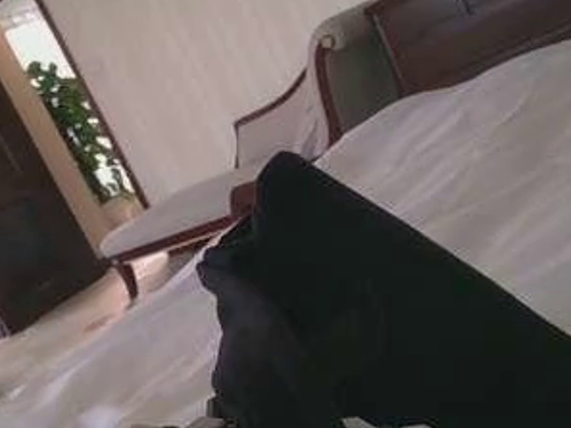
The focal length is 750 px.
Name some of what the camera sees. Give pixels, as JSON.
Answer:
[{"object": "cloth", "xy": [391, 331]}]

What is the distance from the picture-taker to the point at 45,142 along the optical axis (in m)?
5.275

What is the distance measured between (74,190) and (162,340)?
4.732 metres

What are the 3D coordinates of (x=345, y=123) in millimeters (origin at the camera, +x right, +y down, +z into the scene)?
(245, -378, 3227)

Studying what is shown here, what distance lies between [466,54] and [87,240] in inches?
124.97

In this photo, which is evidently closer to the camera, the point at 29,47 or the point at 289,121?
the point at 289,121

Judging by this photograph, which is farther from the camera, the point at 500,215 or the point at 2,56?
the point at 2,56

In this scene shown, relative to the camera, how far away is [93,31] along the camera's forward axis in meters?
4.474

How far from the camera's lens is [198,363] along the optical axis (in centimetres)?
76.0

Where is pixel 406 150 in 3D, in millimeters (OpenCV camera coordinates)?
(201, -105, 1290)

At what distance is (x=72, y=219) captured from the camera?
17.275ft

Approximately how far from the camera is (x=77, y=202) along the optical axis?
536.5 centimetres

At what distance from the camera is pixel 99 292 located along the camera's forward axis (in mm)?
4663

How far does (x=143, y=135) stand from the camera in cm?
460.9

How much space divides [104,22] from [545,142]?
3918 mm

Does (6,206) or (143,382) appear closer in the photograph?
(143,382)

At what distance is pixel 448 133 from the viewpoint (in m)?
1.148

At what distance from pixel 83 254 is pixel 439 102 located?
4157 mm
